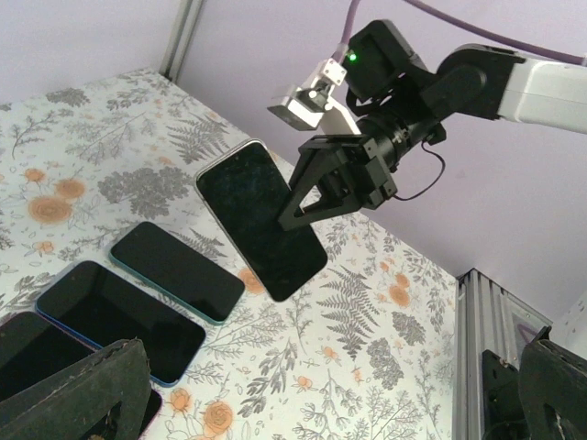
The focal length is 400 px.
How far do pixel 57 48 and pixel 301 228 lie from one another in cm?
42.6

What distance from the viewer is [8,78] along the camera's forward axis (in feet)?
1.68

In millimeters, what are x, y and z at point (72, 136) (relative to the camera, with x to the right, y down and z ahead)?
(-289, -111, 546)

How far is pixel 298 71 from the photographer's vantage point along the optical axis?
2.371ft

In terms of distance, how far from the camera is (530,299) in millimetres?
784

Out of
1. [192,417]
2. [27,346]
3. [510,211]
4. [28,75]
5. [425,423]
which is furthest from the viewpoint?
[510,211]

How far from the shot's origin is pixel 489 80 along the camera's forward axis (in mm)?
343

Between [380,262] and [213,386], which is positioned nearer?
[213,386]

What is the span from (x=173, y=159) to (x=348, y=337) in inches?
14.19

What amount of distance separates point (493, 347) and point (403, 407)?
25.5 cm

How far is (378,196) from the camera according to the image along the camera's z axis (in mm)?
369

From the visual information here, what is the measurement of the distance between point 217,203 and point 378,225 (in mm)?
459

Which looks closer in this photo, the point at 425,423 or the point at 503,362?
the point at 425,423

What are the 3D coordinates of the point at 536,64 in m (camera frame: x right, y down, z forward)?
(0.212, -0.136, 0.327)

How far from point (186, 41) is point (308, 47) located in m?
0.23

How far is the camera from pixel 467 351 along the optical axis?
609 mm

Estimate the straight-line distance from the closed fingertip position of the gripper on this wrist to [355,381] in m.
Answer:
0.42

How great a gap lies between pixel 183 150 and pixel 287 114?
12.30 inches

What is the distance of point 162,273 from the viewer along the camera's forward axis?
44.9cm

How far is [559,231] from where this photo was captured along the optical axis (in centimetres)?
70.0

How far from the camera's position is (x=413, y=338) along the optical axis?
0.57 m

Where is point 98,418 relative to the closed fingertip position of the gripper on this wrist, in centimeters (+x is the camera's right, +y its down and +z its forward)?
(-4.8, 0.5, -1.3)

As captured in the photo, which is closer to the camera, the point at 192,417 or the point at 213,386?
the point at 192,417

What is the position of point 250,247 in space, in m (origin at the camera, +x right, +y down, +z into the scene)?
(-0.037, 0.025, 0.360)

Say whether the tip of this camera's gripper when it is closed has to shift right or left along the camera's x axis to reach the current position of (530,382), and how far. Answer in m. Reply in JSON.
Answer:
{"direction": "right", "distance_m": 0.044}

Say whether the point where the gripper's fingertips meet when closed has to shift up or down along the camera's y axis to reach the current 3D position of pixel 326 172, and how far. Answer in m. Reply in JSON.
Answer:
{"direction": "up", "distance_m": 0.078}

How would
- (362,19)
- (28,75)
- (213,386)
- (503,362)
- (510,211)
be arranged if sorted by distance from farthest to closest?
1. (510,211)
2. (362,19)
3. (503,362)
4. (28,75)
5. (213,386)
